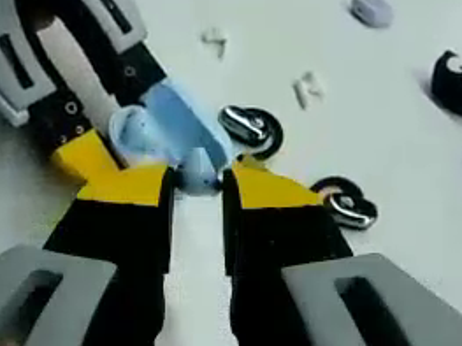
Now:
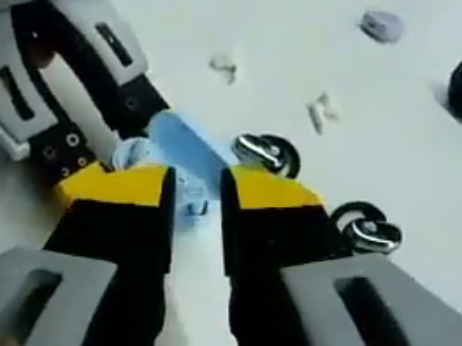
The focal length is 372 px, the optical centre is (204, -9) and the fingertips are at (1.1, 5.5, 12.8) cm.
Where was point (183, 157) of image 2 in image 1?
[175, 130]
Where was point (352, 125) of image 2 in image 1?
[335, 104]
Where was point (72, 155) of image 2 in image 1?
[70, 123]
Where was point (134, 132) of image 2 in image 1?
[131, 100]
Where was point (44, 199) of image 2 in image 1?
[42, 165]
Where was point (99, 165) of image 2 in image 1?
[95, 134]
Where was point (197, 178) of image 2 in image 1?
[187, 150]
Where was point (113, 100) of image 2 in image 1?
[111, 67]
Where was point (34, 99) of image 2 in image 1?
[33, 67]
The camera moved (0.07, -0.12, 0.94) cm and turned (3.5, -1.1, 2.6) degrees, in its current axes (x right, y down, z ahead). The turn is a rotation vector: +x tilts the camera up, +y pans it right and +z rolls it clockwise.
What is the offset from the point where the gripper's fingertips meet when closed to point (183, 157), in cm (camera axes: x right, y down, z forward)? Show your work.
Match in image 1: (175, 130)
Lens distortion: too large to triangulate
Depth ≈ 14.2 cm
Right of the camera ≈ -0.9 cm
Down from the camera ≈ 6.8 cm
From the fingertips = (right, down, depth) − fingertips = (-0.9, 6.8, 14.2) − (1.1, 5.5, 12.8) = (-2.0, 1.3, 1.4) cm
Between the fingers? maybe
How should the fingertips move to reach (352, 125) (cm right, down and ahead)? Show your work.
Match in image 1: (335, 104)
Lens distortion: too large to triangulate
Depth ≈ 24.2 cm
Right of the camera ≈ 10.7 cm
Down from the camera ≈ 9.7 cm
From the fingertips = (right, down, depth) − fingertips = (10.7, 9.7, 24.2) − (1.1, 5.5, 12.8) = (9.6, 4.2, 11.4) cm
Between the fingers? no
